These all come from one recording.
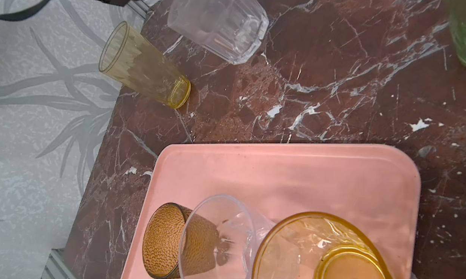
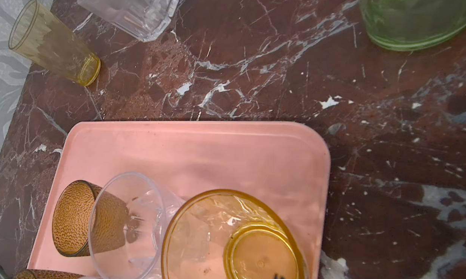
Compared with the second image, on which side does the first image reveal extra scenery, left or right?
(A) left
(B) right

(A)

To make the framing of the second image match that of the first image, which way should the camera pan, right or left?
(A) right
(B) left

(B)

